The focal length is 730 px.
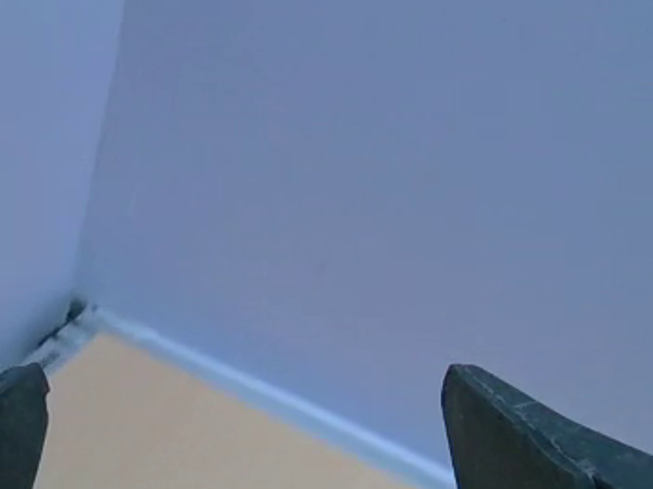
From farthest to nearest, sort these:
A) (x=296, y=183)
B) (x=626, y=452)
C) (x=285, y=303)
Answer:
(x=285, y=303) → (x=296, y=183) → (x=626, y=452)

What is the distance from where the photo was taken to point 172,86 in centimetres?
57.4

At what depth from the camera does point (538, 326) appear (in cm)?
56.3

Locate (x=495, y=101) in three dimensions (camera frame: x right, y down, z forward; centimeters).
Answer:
(11.4, -9.6, 51.0)

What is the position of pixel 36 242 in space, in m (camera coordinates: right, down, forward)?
(-0.241, -0.002, 0.589)

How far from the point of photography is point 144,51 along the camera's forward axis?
568 mm

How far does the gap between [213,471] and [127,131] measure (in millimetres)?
284

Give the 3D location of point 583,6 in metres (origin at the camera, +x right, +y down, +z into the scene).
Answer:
(0.158, -0.147, 0.475)

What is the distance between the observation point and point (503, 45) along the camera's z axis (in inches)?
19.52

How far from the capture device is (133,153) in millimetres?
607

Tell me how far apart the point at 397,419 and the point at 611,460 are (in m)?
0.55

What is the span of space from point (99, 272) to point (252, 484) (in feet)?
0.83

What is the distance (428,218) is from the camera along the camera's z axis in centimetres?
55.6

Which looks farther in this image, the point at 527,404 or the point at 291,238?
the point at 291,238

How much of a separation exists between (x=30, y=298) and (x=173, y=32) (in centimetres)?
25.9

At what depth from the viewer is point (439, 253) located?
56.3cm

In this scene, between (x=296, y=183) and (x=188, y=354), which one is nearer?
(x=296, y=183)

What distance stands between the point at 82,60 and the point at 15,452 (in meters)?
0.47

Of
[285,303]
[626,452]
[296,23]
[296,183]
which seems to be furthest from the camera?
[285,303]

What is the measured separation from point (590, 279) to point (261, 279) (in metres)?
0.26

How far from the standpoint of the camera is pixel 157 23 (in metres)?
0.56

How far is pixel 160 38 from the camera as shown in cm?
56.0
